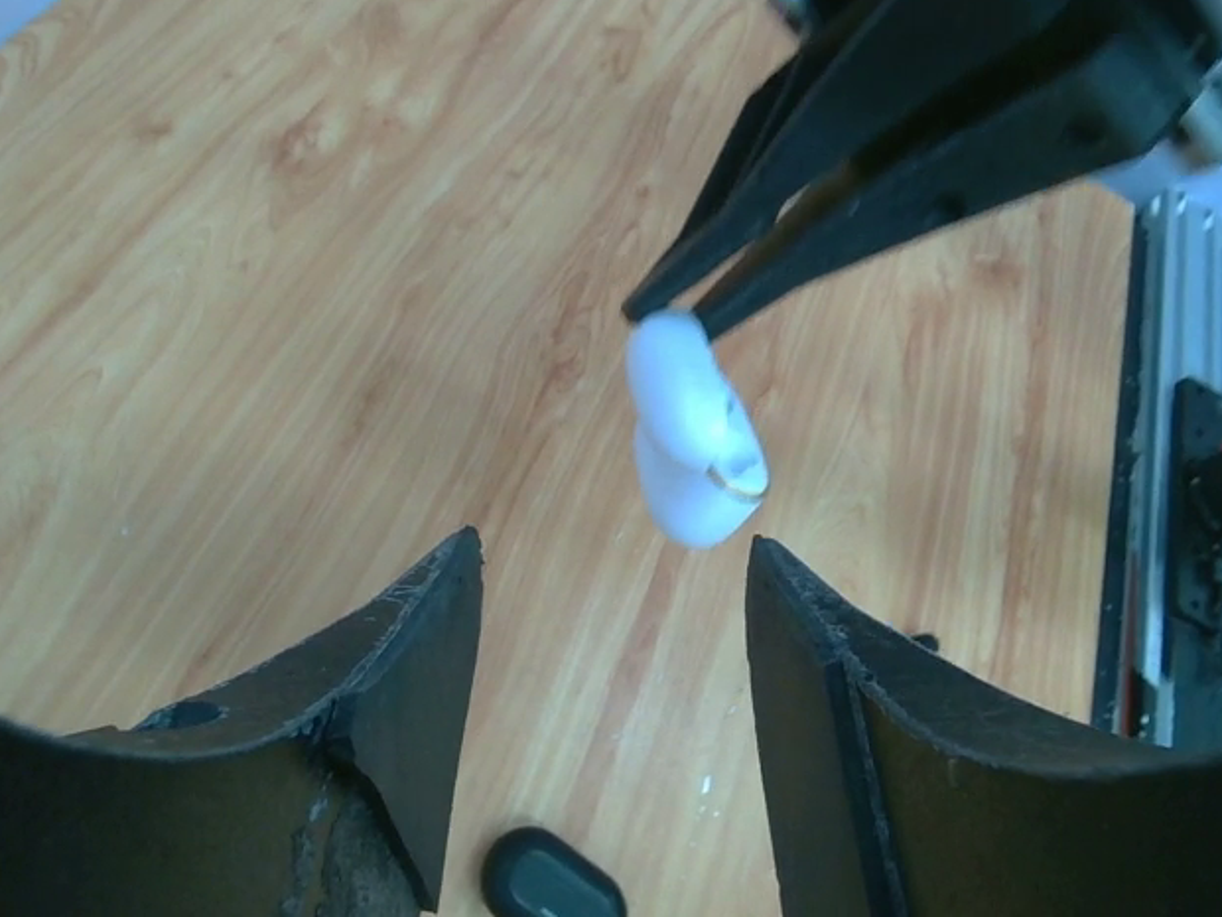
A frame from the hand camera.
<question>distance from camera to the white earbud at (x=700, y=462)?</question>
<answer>Its depth is about 8.2 in.</answer>
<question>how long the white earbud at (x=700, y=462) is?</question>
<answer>Somewhere around 2.3 in.</answer>
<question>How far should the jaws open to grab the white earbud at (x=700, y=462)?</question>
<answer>About 1.1 in.</answer>
